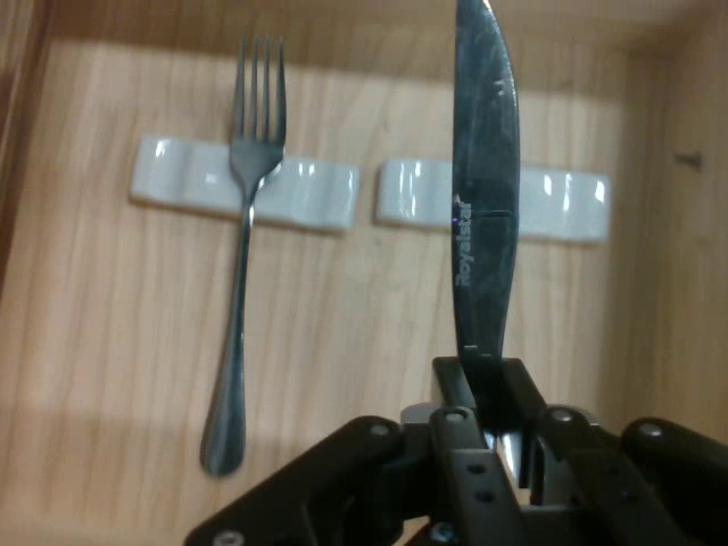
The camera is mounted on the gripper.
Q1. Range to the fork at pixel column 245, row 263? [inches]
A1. Roughly 14 in

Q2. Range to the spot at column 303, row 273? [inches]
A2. Roughly 14 in

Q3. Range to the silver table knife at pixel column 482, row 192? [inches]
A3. Roughly 7 in

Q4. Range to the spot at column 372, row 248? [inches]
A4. Roughly 14 in

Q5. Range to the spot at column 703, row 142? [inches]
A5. Roughly 13 in

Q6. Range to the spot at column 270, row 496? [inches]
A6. Roughly 4 in

